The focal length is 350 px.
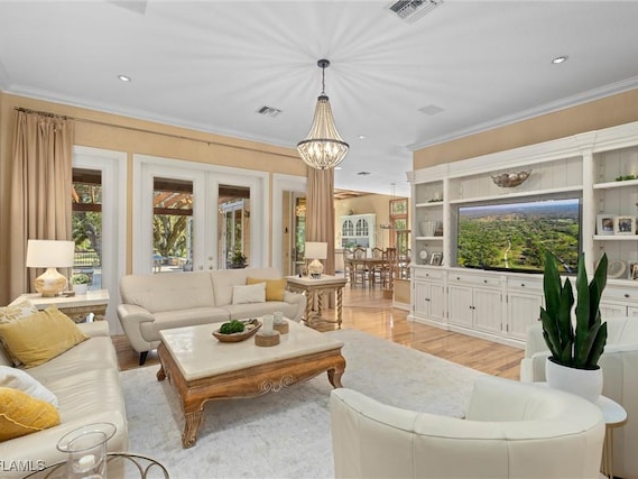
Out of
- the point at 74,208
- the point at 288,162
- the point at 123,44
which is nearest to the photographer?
the point at 123,44

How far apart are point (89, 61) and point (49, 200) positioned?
65.0 inches

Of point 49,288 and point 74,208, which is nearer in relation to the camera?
point 49,288

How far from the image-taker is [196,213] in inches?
202

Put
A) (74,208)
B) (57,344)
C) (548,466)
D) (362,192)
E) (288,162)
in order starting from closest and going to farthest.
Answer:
1. (548,466)
2. (57,344)
3. (74,208)
4. (288,162)
5. (362,192)

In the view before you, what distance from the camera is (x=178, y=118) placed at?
4.70m

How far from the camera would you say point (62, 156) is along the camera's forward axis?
13.2 feet

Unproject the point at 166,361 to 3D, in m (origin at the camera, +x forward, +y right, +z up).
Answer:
(2.66, -1.16, -0.93)

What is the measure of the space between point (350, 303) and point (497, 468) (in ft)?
20.1

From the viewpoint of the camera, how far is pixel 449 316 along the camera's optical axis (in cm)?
481

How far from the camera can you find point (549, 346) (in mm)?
1494

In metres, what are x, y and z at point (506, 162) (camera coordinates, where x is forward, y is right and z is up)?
(4.25, 2.34, 0.96)

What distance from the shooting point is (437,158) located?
211 inches

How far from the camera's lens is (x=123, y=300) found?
388 centimetres

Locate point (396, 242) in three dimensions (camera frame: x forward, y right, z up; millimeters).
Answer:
(11671, 2641, -112)

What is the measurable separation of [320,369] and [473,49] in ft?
9.55

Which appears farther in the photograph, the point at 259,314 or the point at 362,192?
the point at 362,192

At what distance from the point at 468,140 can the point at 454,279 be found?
2.01 meters

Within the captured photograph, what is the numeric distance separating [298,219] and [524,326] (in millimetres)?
3880

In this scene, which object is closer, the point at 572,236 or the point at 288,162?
the point at 572,236

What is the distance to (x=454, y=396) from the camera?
9.02 feet

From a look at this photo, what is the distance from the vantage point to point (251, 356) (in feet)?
7.91

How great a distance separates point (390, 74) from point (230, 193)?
3109 mm
